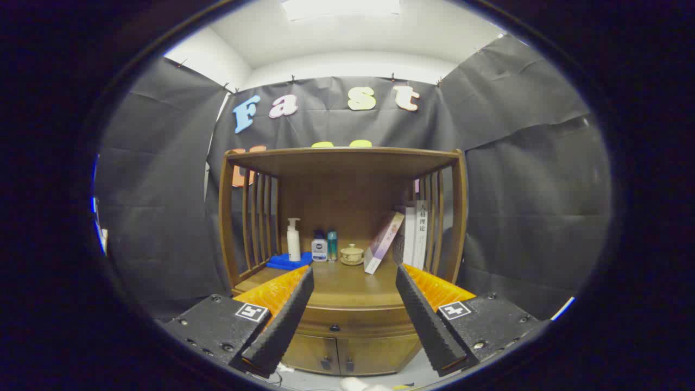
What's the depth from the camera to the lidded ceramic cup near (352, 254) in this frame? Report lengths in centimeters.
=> 58.8 cm
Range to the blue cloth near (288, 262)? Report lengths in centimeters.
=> 53.6 cm
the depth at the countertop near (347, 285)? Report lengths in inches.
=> 17.2 in
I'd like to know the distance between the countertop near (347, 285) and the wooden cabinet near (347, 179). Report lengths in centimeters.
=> 44.2 cm
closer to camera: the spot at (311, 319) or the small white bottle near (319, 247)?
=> The spot at (311, 319)
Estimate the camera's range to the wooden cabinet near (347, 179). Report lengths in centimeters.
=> 68.4 cm
